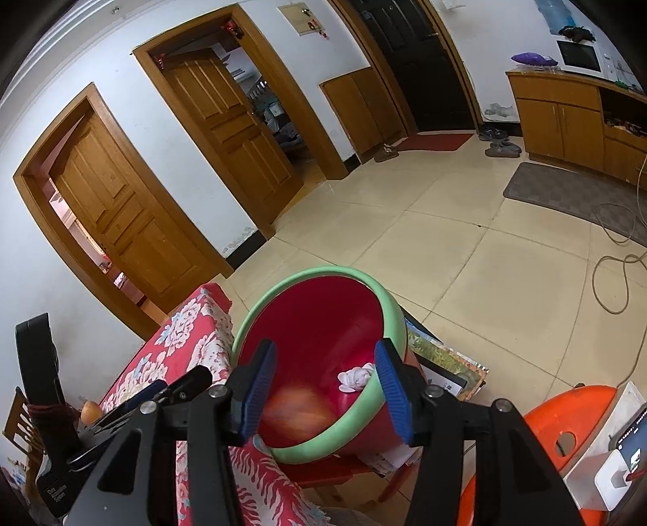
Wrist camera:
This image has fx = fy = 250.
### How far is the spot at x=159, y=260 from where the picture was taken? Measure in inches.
Approximately 70.2 inches.

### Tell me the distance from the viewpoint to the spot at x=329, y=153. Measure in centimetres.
Approximately 201.0 centimetres.

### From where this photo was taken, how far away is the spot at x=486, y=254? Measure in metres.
Approximately 0.827 metres.

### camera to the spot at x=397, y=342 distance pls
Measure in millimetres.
Approximately 201 millimetres.

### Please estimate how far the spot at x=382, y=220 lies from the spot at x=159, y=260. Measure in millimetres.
Approximately 1806 millimetres.

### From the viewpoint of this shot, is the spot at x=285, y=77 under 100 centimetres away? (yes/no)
No.

